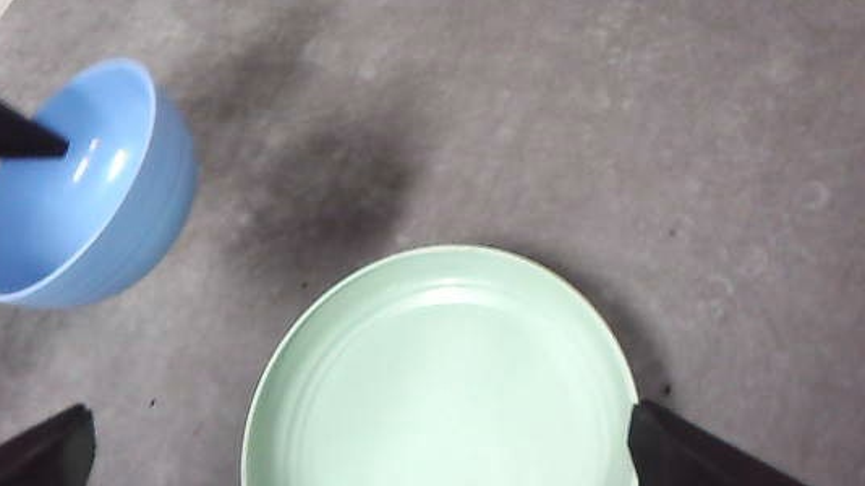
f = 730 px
Before grasping the green plate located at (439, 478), what lateral and vertical alignment move is needed? No need to be exact. right 1 inch, down 6 inches
Lateral offset direction of the blue bowl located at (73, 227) relative to the TCP: left or right? left
What forward advance puts the fingertips level with the green plate? No need to be exact. 7 inches
